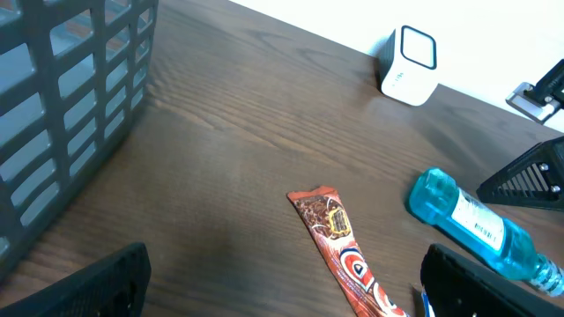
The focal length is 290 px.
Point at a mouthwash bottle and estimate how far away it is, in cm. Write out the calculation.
Location: (443, 206)
Edges: (477, 255), (502, 218)
Size in pixels = √((502 - 477)² + (255 - 218)²) = 45 px
Real size ≈ 4.8 cm
Depth = focal length · real size / size in pixels = 290 · 4.8 / 45 = 30.9 cm
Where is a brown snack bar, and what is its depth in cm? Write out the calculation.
Location: (318, 203)
Edges: (327, 266), (359, 248)
Size in pixels = √((359 - 327)² + (266 - 248)²) = 37 px
Real size ≈ 3.2 cm
Depth = focal length · real size / size in pixels = 290 · 3.2 / 37 = 25.1 cm
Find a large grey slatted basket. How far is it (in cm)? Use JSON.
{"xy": [67, 109], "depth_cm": 13.9}
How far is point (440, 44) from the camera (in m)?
0.570
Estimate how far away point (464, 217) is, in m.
0.295
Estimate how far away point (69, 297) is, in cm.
6.3
